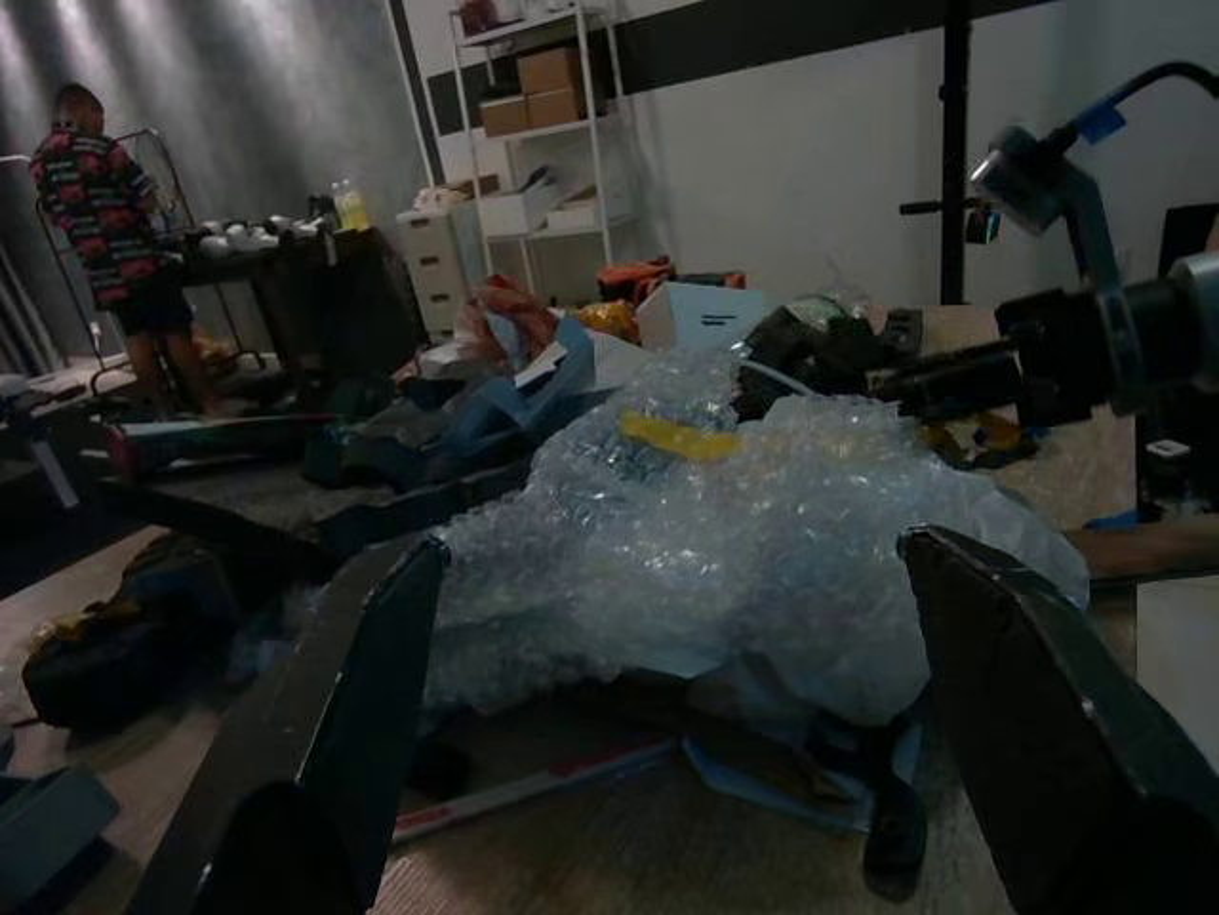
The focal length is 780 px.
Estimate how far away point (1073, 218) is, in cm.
33.0
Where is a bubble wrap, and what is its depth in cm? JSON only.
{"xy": [637, 557], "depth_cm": 25.7}
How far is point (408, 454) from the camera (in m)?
0.34
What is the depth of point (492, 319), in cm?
64.5
